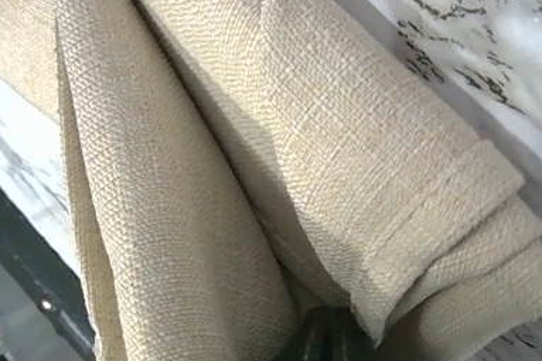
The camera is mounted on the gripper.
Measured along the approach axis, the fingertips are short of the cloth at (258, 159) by 11 millimeters.
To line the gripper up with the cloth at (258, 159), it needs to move 15 millimeters to the left.
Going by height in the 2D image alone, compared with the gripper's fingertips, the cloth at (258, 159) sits higher.
